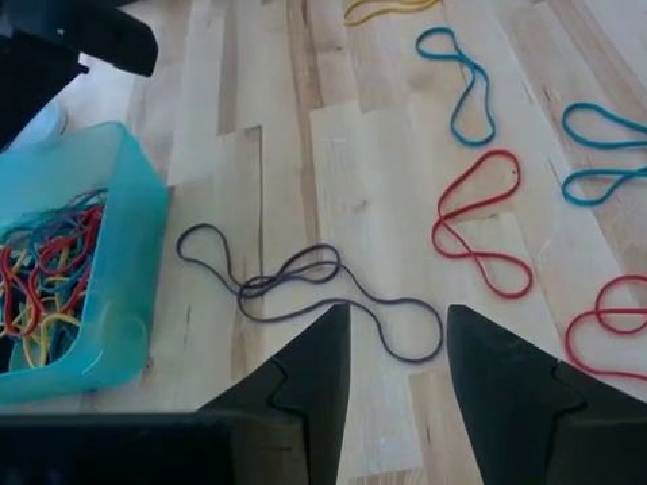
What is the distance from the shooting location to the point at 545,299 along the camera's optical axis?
0.800ft

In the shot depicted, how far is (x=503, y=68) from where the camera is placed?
1.118 feet

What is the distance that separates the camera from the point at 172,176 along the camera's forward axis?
38.9cm

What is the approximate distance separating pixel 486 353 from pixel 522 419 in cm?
1.4

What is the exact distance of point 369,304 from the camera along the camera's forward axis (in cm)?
27.6

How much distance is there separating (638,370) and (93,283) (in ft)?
0.994

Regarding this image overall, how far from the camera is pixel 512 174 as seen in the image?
0.291 meters

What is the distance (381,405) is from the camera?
0.243 m

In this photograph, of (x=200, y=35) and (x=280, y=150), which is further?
(x=200, y=35)

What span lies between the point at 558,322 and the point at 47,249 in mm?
348

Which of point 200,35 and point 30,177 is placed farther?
point 200,35

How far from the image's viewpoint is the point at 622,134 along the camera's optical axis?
281 mm

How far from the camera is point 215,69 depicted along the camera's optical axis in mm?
448

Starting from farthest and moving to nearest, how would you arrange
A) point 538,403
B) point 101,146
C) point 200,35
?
point 200,35 → point 101,146 → point 538,403

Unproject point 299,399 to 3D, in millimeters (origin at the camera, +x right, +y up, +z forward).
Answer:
(-3, -22, 62)

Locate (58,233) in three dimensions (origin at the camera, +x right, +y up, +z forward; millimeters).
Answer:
(-199, 7, 346)

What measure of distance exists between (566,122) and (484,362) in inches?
11.18
